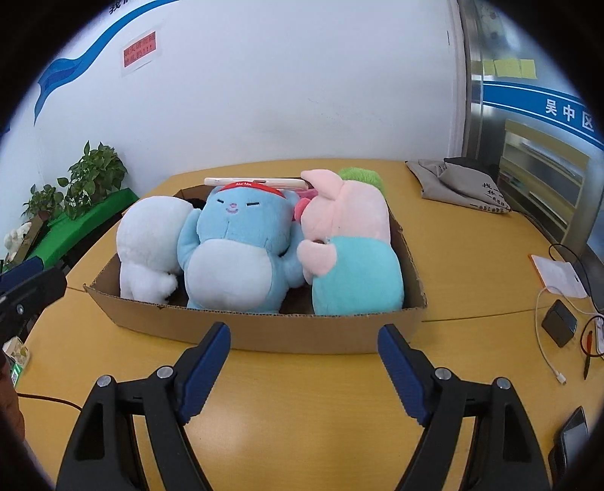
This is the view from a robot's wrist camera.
the round plush located at x=151, y=242 camera range: 0.267 meters
the surface at x=409, y=108 depth from viewpoint: 0.708 meters
distant one of the flat stick located at x=284, y=184, the cardboard box located at x=264, y=332: the flat stick
distance camera to the bear plush located at x=234, y=257: 0.237 meters
extra depth of the folded cloth located at x=461, y=181 over the pig plush located at x=351, y=257: 0.328 meters
the worktop located at x=302, y=397 z distance from camera: 0.213 meters
camera depth of the surface at x=347, y=243: 0.214 meters
